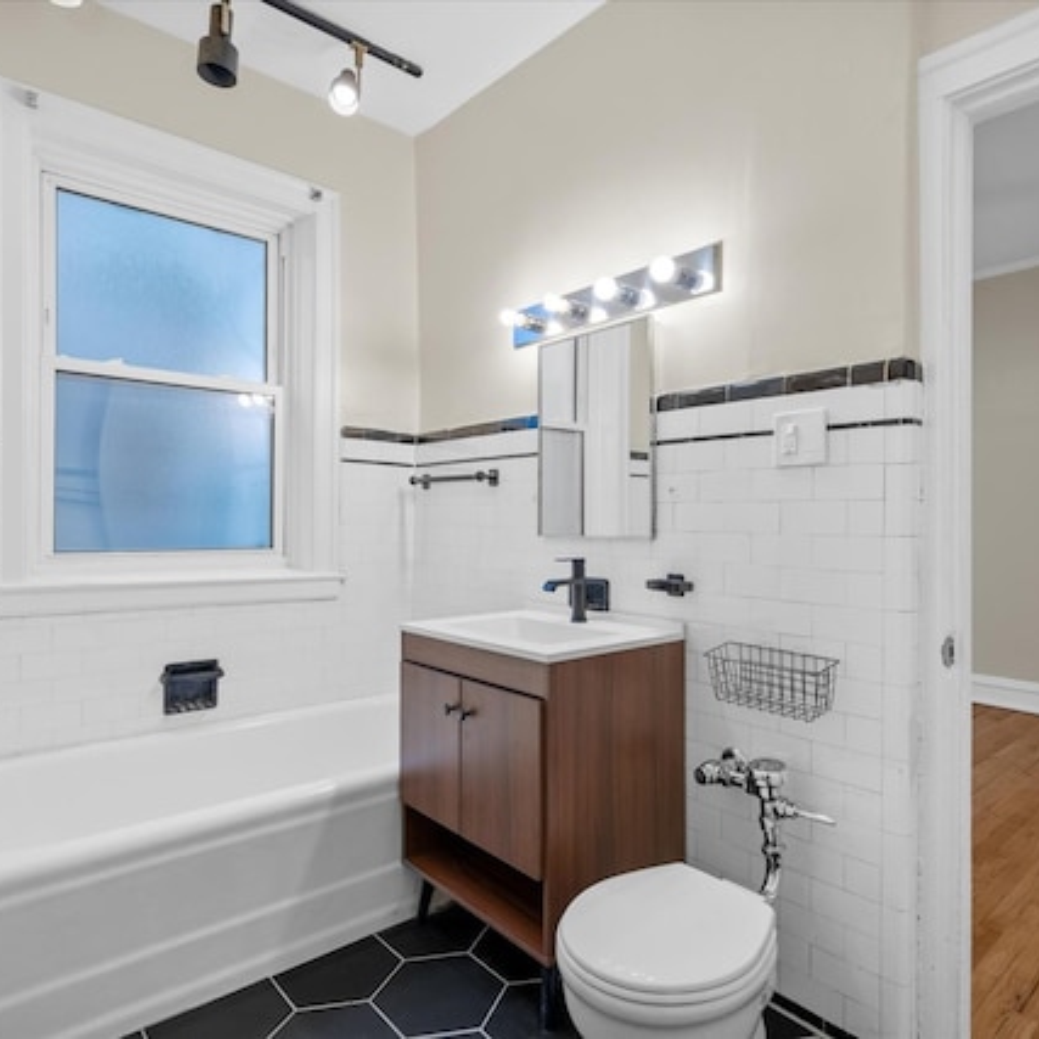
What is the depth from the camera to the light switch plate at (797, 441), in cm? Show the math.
Edges: (801, 410), (801, 466)
Physical size across the view: about 13.4 cm
Size in pixels = 466 - 410 = 56 px
Focal length: about 730 px
Distance from the camera = focal length * physical size / size in pixels = 730 * 13.4 / 56 = 174.7 cm
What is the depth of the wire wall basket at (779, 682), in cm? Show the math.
Edges: (706, 667), (835, 691)
Physical size across the view: about 32.5 cm
Size in pixels = sqrt((835 - 706)^2 + (691 - 667)^2) = 131 px
Distance from the camera = focal length * physical size / size in pixels = 730 * 32.5 / 131 = 181.1 cm
